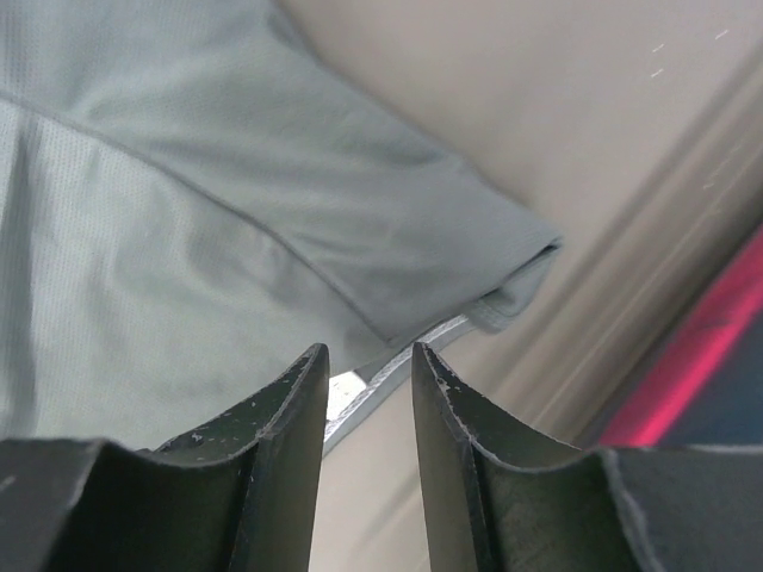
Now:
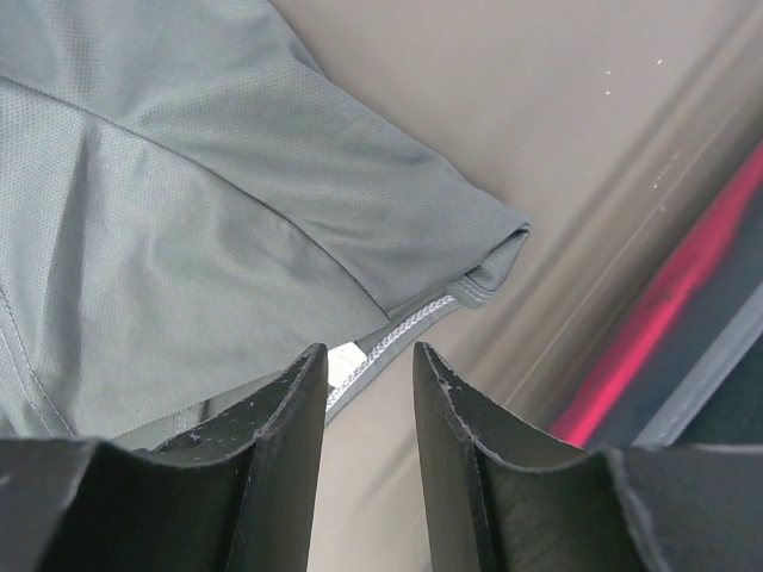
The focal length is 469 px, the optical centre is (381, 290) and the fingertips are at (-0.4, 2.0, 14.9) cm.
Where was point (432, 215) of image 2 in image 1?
[442, 227]
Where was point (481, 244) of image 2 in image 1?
[502, 262]
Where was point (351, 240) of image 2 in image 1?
[345, 256]
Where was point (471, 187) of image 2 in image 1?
[491, 193]
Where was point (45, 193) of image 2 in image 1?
out of view
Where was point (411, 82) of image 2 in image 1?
[418, 65]
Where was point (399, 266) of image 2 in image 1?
[403, 286]
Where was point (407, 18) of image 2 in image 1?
out of view
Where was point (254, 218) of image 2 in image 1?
[229, 231]
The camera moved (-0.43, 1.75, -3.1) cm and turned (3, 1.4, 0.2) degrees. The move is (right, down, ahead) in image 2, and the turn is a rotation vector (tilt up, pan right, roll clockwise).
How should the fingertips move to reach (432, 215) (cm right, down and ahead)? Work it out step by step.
Match in image 1: (442, 227)
Lens distortion: small
Corrected for the turn = (442, 227) rotated by (-3, -1.4, -0.2) degrees = (430, 252)
Disparity in y = 252 - 215 = 37 px
Pixels from centre = 252 - 290 = -38 px
Depth = (focal length * move down - pixels from centre * move ahead) / disparity = (469 * 1.75 - (-38) * (-3.1)) / 37 = (820.75 - 117.8) / 37 = 702.95 / 37 = 19.0 cm
Right of the camera = (x - centre x) * depth / focal length = (432 - 381) * 19.0 / 469 = 2.1 cm
Down from the camera = (y - centre y) * depth / focal length = (215 - 290) * 19.0 / 469 = -3.0 cm
From the fingertips = (right, down, depth) - fingertips = (2.1, -3.0, 19.0) - (-0.4, 2.0, 14.9) = (2.5, -5.0, 4.1) cm
Between the fingers? no
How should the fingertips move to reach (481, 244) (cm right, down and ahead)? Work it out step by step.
Match in image 1: (502, 262)
Lens distortion: small
Corrected for the turn = (502, 262) rotated by (-3, -1.4, -0.2) degrees = (490, 286)
Disparity in y = 286 - 244 = 42 px
Pixels from centre = 286 - 290 = -4 px
Depth = (focal length * move down - pixels from centre * move ahead) / disparity = (469 * 1.75 - (-4) * (-3.1)) / 42 = (820.75 - 12.4) / 42 = 808.35 / 42 = 19.2 cm
Right of the camera = (x - centre x) * depth / focal length = (481 - 381) * 19.2 / 469 = 4.1 cm
Down from the camera = (y - centre y) * depth / focal length = (244 - 290) * 19.2 / 469 = -1.9 cm
From the fingertips = (right, down, depth) - fingertips = (4.1, -1.9, 19.2) - (-0.4, 2.0, 14.9) = (4.5, -3.9, 4.3) cm
Between the fingers? no
